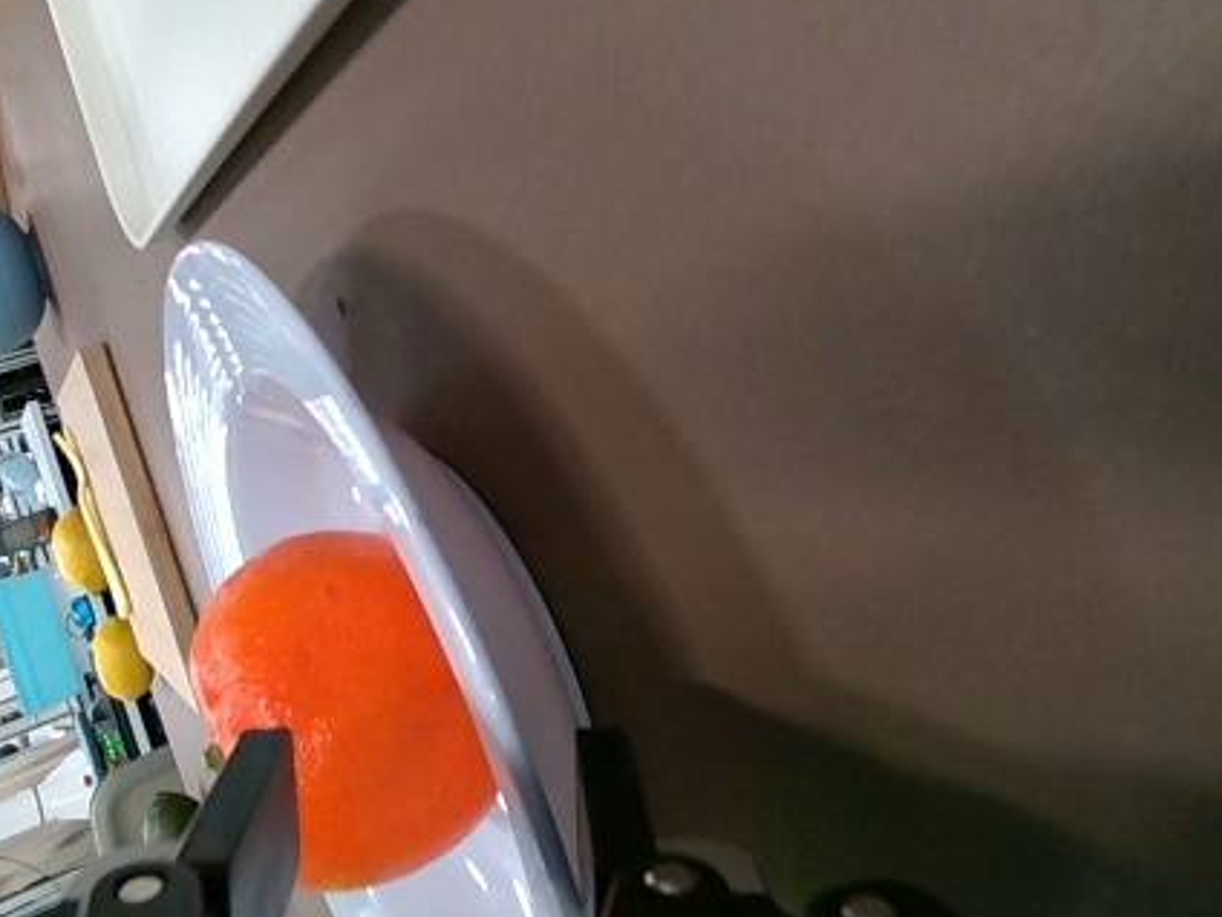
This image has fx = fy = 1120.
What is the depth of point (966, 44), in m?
0.099
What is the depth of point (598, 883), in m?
0.123
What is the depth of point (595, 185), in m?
0.159
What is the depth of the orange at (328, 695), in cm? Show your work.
Physical size ≈ 6.6 cm
Edges: (264, 552), (407, 870)
Size in the image = √((407 - 264)² + (870 - 552)²) = 349 px
Distance = focal length × physical size / size in the image = 1120 × 6.6 / 349 = 21.2 cm
